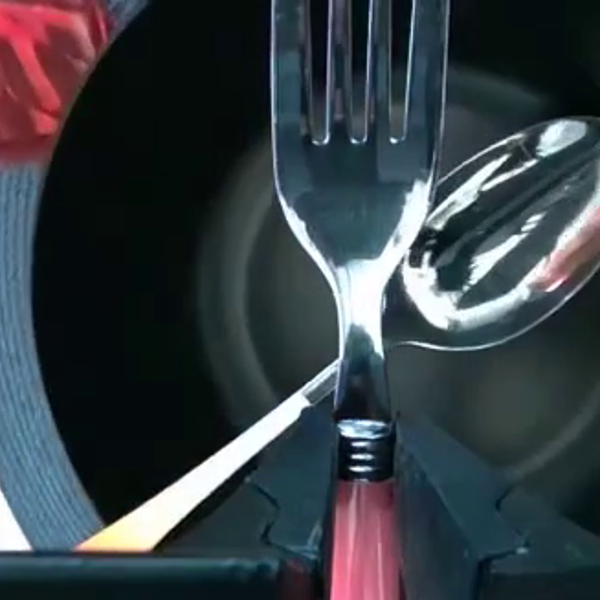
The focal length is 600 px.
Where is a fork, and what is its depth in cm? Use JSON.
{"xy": [356, 145], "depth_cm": 11.1}
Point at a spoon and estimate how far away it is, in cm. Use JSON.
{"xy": [531, 217], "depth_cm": 14.7}
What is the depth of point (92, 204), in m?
0.17
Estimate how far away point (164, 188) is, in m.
0.17
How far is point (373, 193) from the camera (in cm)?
11.0
